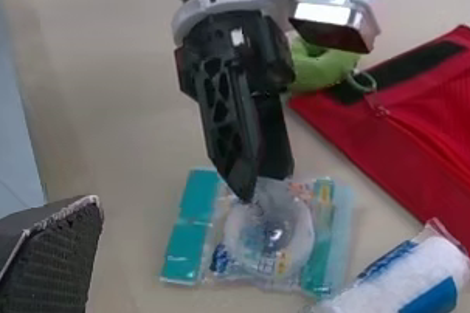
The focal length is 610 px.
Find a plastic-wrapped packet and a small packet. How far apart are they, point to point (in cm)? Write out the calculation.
Plastic-wrapped packet: pixel (416, 284), depth ≈ 29.5 cm
Small packet: pixel (284, 240), depth ≈ 33.8 cm
Difference across the image ≈ 6.4 cm
Depth difference = 33.8 - 29.5 = 4.3 cm
Straight-line distance = √(difference across the image² + depth difference²) = √(6.4² + 4.3²) = 7.7 cm
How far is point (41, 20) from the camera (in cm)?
49.9
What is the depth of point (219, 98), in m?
0.31
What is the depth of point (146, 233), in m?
0.35
